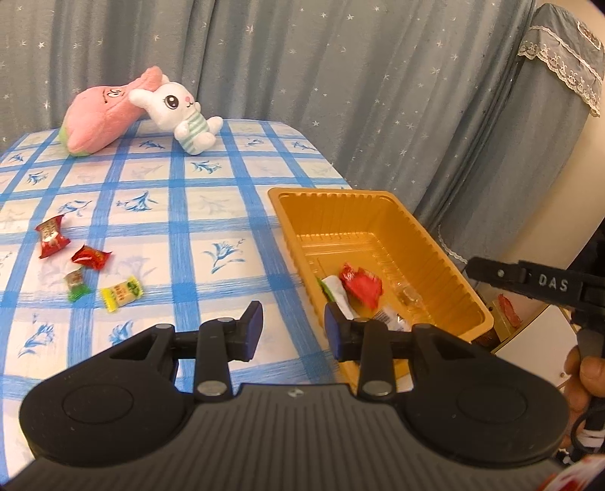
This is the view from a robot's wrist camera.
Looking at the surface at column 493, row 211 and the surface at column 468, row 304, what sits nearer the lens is the surface at column 468, row 304.
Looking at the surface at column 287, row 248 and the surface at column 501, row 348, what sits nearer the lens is the surface at column 287, row 248.
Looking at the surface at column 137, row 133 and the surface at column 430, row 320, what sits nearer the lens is the surface at column 430, row 320.
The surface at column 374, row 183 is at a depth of 117 centimeters.
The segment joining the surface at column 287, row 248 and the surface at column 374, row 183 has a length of 90 centimeters.
